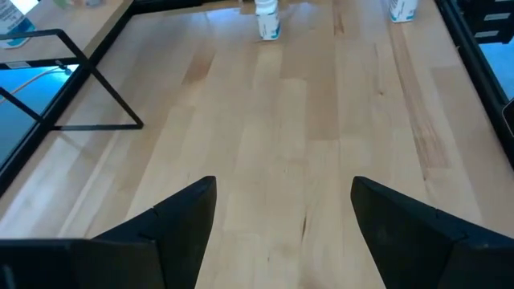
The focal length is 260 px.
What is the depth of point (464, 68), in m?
0.392
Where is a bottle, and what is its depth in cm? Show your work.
Position in the image: (267, 17)
Opposite edges: (258, 20), (278, 18)
Size in pixels = √((278 - 258)² + (20 - 18)²) = 20 px
Physical size ≈ 3.8 cm
Distance from the camera = focal length · physical size / size in pixels = 260 · 3.8 / 20 = 49.4 cm
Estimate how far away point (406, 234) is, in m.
0.070
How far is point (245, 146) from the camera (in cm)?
38.2
